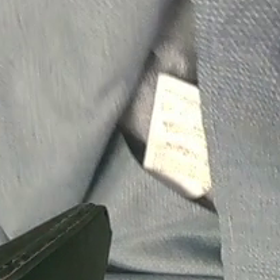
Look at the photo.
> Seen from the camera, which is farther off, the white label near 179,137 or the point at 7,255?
Looks like the white label near 179,137.
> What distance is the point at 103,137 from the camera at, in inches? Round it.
It's 10in away.
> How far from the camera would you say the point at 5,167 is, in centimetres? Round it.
Maybe 29cm.
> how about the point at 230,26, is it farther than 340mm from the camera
No
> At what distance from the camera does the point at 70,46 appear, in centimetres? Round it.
25cm or so.
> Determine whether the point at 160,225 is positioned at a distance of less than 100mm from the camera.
No
